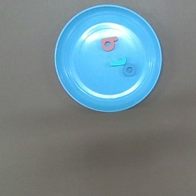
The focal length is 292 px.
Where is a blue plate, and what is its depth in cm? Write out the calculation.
Position in the image: (83, 81)
Edge pixels: (54, 58), (161, 58)
Apparent size = 161 - 54 = 107 px
Actual size ≈ 19.8 cm
Distance from the camera = focal length · actual size / apparent size = 292 · 19.8 / 107 = 54.0 cm
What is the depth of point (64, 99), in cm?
57.1
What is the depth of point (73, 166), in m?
0.594
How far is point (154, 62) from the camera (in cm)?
54.8
